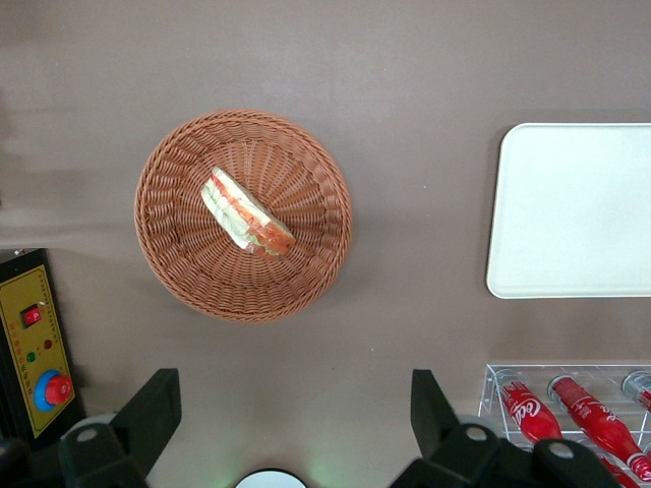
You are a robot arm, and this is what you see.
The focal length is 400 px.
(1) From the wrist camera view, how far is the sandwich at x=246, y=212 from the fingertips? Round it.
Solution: roughly 34 cm
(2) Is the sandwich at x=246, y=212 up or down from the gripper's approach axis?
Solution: up
